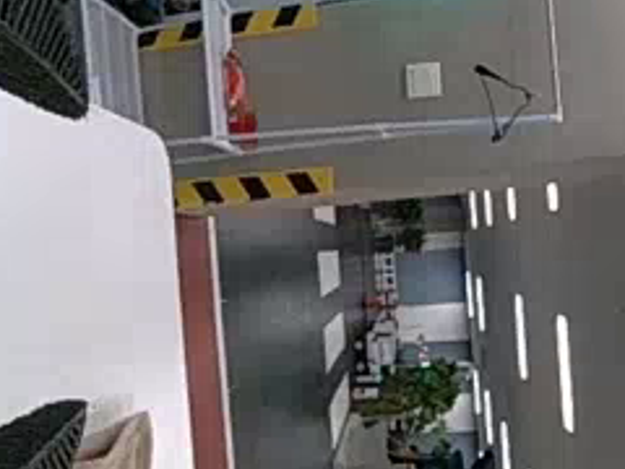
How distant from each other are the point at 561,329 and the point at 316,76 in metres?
5.225

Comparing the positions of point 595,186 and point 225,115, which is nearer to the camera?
point 225,115

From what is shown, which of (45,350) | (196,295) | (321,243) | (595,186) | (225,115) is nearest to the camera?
(45,350)

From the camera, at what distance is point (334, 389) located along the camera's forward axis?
7536 millimetres

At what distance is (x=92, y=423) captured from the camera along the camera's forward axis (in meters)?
0.456

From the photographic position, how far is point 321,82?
7.091ft

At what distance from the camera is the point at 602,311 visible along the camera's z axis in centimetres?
488.2

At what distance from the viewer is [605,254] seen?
4.748m

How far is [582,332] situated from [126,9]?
16.653 ft

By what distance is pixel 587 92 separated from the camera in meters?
1.978

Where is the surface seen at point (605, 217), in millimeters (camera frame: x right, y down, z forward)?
(2442, -138, 4696)

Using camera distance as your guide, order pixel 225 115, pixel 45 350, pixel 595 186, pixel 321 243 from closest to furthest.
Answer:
pixel 45 350, pixel 225 115, pixel 595 186, pixel 321 243

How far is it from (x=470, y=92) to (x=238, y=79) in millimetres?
830

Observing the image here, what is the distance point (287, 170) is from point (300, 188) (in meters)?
0.086

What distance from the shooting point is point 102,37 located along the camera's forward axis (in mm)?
1987

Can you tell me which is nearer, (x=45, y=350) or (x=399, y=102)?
(x=45, y=350)

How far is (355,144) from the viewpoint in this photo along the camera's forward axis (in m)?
2.107

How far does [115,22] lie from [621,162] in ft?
6.415

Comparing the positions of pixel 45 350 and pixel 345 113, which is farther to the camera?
pixel 345 113

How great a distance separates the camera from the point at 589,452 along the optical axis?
5.539 metres

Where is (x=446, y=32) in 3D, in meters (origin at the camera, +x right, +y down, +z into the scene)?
(0.488, -0.732, 2.077)

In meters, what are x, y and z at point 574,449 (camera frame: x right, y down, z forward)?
(2.894, 2.377, 6.110)

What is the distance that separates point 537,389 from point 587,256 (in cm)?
325.9
